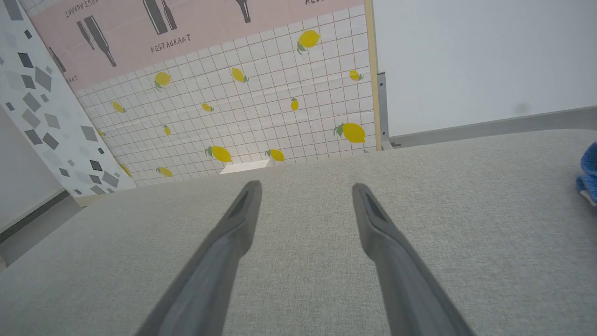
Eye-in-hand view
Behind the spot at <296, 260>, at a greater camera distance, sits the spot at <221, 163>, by 85 cm.
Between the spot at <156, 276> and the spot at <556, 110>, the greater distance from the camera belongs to the spot at <556, 110>.
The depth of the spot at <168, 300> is 6 cm.
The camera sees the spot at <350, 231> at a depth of 25 cm.
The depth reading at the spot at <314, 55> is 79 cm.
